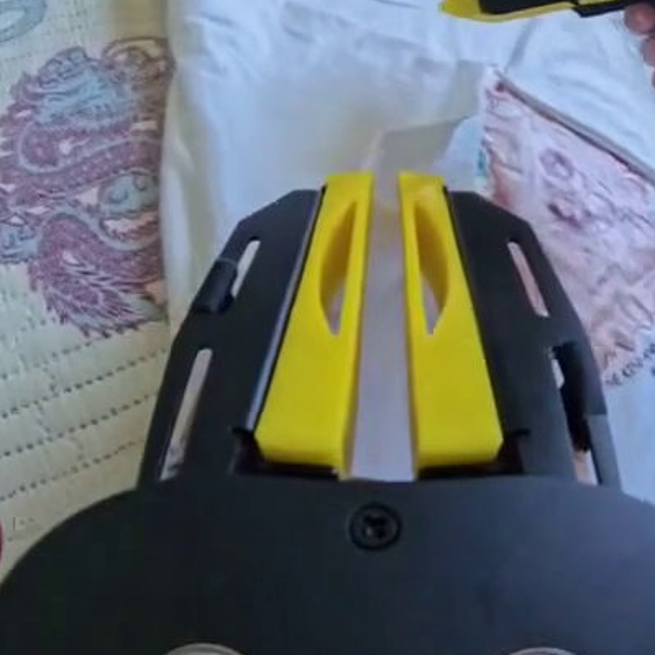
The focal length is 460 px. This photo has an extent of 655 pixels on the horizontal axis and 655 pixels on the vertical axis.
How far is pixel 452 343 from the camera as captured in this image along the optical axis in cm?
7.9

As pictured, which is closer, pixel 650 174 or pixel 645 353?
pixel 645 353

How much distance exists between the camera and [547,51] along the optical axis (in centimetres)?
34.1

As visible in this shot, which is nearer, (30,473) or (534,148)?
(30,473)

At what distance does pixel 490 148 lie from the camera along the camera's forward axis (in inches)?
10.90

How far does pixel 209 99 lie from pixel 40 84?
10.5 centimetres

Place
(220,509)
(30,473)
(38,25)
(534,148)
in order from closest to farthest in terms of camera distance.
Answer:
(220,509)
(30,473)
(38,25)
(534,148)

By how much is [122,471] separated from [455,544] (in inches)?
6.32

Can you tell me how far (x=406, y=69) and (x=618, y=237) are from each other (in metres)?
0.194

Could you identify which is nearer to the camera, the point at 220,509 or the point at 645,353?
the point at 220,509

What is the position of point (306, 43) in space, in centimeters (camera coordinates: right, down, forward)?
(-1.9, -18.9, 27.2)

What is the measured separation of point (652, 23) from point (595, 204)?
0.531 ft

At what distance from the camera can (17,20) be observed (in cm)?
22.1

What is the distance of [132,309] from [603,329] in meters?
0.254

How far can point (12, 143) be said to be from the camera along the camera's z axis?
0.201 meters

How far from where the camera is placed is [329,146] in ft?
0.803

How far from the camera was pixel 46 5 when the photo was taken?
23.0 cm

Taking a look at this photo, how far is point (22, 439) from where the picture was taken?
17.1 cm

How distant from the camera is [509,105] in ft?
0.978

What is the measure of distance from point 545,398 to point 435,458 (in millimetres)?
20

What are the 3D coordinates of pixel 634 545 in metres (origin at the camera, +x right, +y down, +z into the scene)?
(0.036, 0.031, 0.050)

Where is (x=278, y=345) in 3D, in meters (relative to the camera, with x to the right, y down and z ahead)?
(-0.009, 0.003, 0.083)

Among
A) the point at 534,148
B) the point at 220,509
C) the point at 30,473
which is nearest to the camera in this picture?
the point at 220,509
